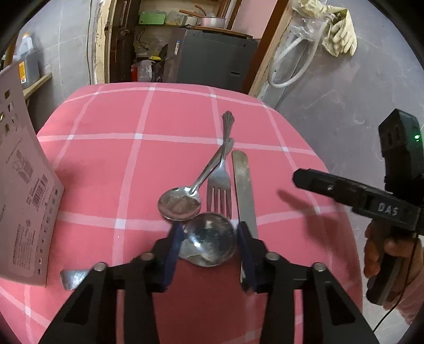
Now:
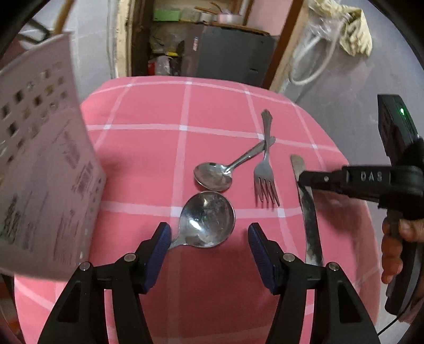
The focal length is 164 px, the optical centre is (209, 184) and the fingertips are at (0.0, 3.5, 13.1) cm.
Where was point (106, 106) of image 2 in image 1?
[71, 115]
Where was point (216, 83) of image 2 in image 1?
[182, 87]
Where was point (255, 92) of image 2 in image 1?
[222, 95]
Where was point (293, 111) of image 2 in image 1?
[264, 113]
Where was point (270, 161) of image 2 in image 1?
[227, 167]
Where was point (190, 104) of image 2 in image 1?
[150, 110]
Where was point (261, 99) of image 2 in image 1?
[228, 102]
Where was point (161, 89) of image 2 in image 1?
[124, 96]
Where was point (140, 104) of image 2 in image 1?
[101, 113]
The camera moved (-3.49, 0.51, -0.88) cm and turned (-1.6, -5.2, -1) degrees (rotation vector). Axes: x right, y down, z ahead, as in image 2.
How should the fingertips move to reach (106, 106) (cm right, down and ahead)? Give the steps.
Same point in image 1: (71, 115)
Lens distortion: too large to triangulate
Depth by eye ≈ 18.8 cm
Right of the camera ≈ -15.5 cm
Down from the camera ≈ -11.7 cm
Offset = (right, down, depth) − fingertips = (-15.5, -11.7, 18.8) − (0.0, 3.5, 13.1) = (-15.5, -15.2, 5.7) cm
If I closed now, would that point be between the fingertips? no
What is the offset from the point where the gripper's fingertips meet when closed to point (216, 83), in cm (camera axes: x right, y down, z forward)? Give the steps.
Same point in image 1: (182, 87)
Lens distortion: too large to triangulate
Depth by eye ≈ 25.2 cm
Right of the camera ≈ 1.3 cm
Down from the camera ≈ -18.1 cm
Offset = (right, down, depth) − fingertips = (1.3, -18.1, 25.2) − (0.0, 3.5, 13.1) = (1.3, -21.6, 12.1) cm
If I closed now, would that point be between the fingertips? no
